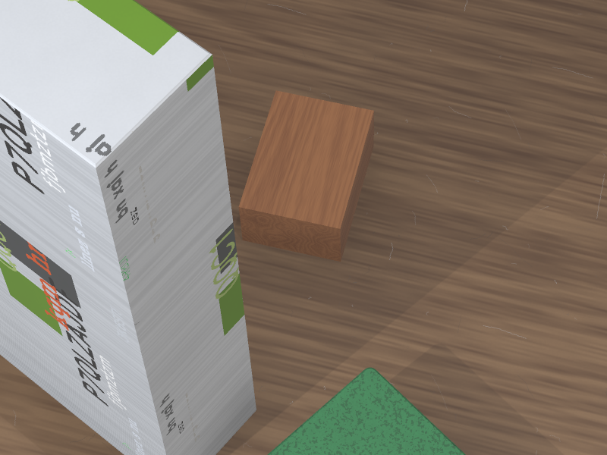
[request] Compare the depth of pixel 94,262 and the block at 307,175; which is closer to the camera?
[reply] pixel 94,262
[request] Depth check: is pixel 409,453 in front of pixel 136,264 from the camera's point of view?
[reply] no
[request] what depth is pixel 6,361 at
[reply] 872 millimetres
